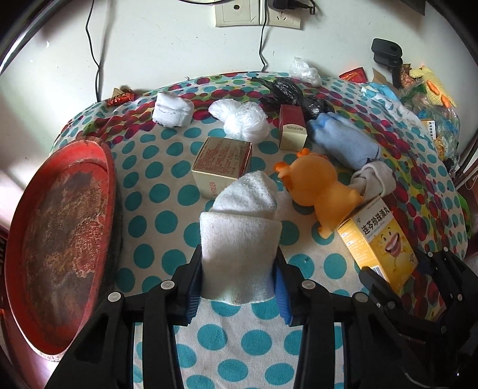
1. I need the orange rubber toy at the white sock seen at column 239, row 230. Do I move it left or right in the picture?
left
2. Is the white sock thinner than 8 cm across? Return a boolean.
True
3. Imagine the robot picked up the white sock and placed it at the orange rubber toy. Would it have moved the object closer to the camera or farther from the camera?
farther
